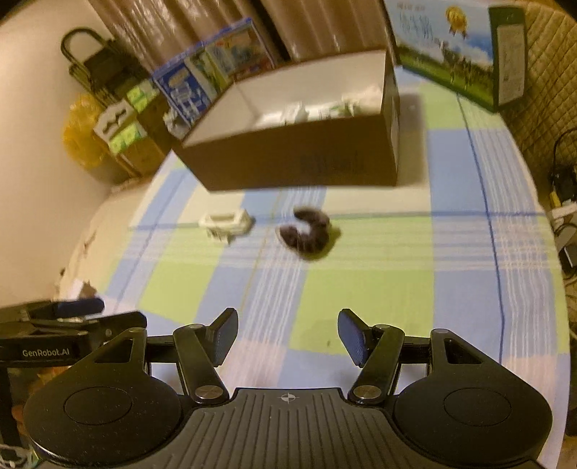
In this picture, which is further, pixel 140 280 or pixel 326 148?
pixel 140 280

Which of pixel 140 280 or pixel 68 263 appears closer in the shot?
pixel 140 280

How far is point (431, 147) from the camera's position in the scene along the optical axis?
344 mm

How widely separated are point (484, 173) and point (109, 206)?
182.8 cm

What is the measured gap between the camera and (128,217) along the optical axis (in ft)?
3.969

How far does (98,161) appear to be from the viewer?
1312mm

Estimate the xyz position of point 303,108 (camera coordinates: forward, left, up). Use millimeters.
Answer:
(498, -30, 289)

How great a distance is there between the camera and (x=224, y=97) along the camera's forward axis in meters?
0.490

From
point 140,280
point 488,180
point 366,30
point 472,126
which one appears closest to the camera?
point 488,180

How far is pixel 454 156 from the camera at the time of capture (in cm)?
31.8

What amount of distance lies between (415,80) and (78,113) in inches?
66.21

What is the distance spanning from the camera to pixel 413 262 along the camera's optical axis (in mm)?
274

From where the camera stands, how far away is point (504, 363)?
0.175 m

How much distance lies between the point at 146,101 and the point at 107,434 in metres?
1.694

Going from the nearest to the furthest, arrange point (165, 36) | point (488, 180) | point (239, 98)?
point (488, 180) < point (239, 98) < point (165, 36)

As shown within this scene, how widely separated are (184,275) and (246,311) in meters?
0.144

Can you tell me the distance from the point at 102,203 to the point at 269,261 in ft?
5.758

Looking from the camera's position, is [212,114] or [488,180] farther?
[212,114]

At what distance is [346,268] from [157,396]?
0.890ft

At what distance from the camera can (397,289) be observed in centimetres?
26.6

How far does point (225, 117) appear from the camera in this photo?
50.2 cm

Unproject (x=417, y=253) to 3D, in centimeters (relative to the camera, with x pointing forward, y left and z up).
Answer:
(27.6, -14.4, -0.5)

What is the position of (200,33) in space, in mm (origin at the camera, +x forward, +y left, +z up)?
(1196, 543, 1335)
